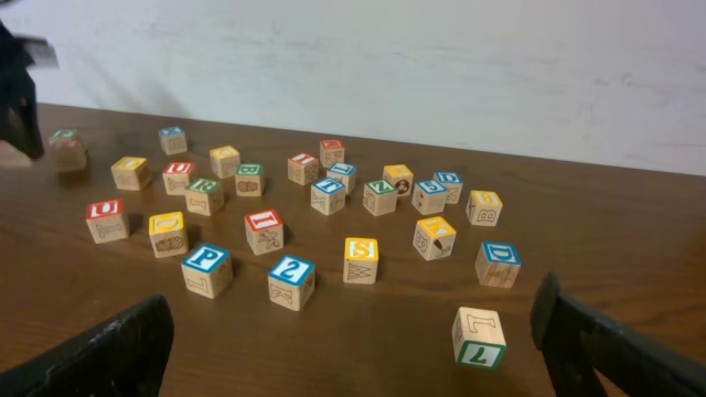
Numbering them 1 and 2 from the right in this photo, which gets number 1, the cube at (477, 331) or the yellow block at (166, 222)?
the cube
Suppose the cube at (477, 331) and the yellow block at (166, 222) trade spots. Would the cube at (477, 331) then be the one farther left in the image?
yes
